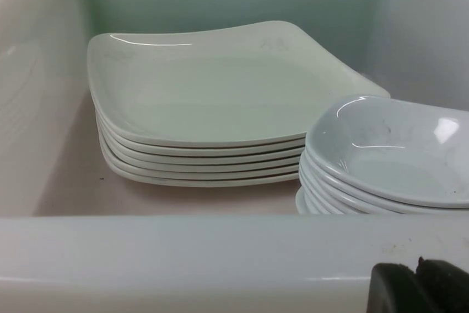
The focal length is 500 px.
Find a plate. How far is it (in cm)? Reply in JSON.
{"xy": [234, 86], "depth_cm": 47.2}
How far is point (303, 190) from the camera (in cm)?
30.9
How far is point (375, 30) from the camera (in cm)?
57.6
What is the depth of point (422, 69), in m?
0.460
